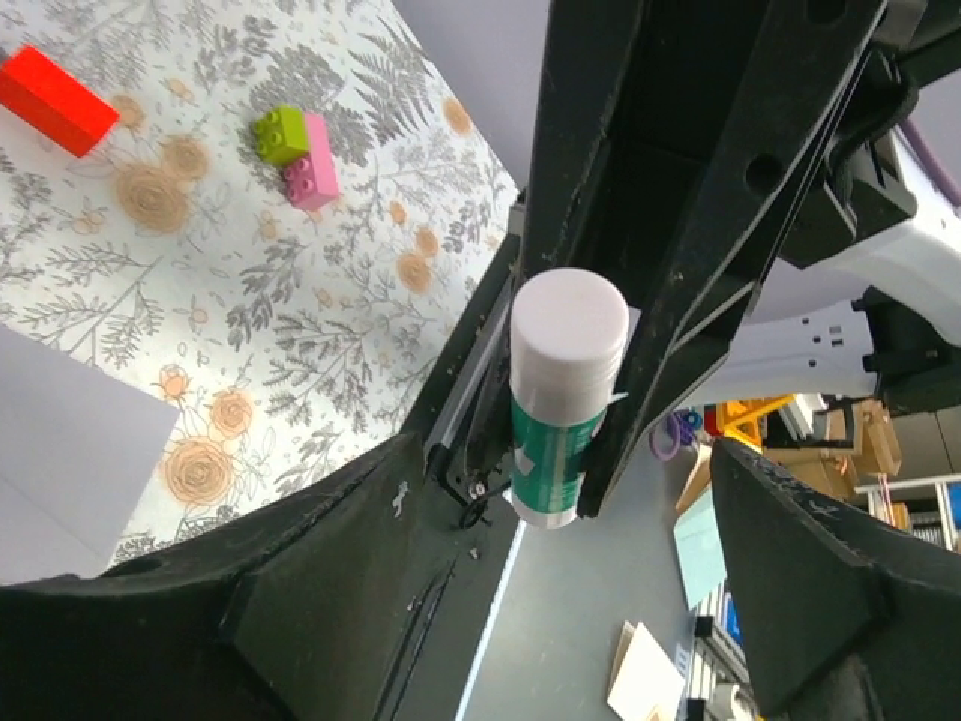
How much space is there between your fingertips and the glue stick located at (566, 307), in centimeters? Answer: The glue stick located at (566, 307) is 5 centimeters away.
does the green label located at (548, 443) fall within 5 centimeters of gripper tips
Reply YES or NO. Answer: YES.
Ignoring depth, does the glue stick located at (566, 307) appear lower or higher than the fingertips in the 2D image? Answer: The glue stick located at (566, 307) is higher in the 2D image.
